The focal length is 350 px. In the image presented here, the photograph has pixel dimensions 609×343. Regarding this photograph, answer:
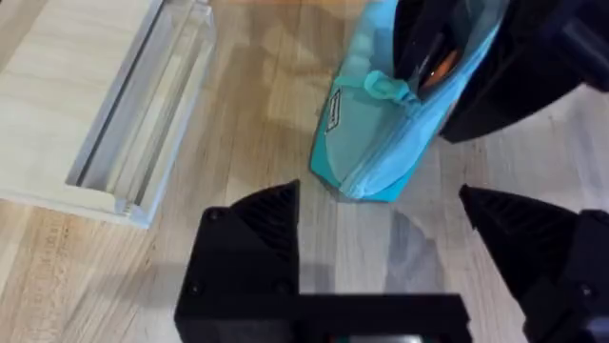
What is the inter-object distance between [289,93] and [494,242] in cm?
21.0

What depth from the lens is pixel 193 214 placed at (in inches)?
10.60

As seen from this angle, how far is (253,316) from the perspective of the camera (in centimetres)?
10.3

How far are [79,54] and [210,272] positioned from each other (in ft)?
0.679

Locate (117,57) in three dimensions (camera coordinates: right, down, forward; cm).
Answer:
(-12.9, -8.2, 24.2)

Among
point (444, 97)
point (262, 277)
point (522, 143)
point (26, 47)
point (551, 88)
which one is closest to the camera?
point (262, 277)

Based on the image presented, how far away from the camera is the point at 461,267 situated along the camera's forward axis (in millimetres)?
282

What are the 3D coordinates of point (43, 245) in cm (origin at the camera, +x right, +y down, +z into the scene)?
(-18.6, 5.0, 24.9)

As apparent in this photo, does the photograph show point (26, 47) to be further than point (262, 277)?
Yes

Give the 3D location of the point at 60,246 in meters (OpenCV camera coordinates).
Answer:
(-0.174, 0.051, 0.250)

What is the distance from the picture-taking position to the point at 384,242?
28.1 cm

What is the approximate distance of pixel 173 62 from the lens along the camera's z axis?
0.920 ft

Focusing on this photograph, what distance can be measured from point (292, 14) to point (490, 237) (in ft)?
0.922

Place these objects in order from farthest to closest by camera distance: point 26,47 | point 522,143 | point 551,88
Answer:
point 522,143, point 26,47, point 551,88

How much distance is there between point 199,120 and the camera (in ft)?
0.975

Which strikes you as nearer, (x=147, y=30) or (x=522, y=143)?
(x=147, y=30)

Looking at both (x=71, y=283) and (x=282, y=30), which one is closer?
(x=71, y=283)

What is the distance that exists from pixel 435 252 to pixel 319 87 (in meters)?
0.177

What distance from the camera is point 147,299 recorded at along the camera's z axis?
24.5 centimetres

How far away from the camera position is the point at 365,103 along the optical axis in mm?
240

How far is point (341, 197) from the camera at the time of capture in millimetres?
289

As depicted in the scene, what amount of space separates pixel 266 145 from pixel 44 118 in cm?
15.5

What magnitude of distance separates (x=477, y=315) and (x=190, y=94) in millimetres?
293
